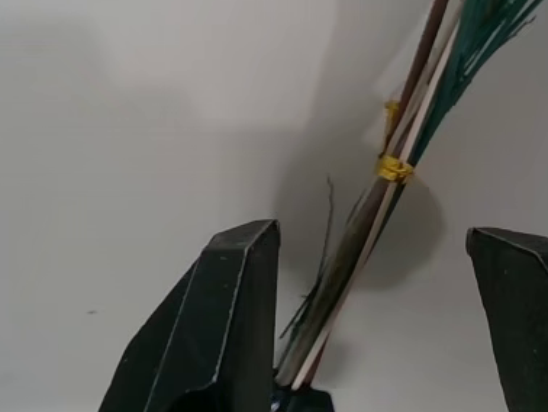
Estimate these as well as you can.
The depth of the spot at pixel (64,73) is 4.8 in.
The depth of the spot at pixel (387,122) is 4.5 in.
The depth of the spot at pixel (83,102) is 4.9 in.
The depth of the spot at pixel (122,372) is 2.7 in.
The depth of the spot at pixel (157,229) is 5.0 in.
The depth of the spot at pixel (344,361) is 4.9 in.
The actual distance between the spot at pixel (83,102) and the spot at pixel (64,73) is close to 0.3 in.
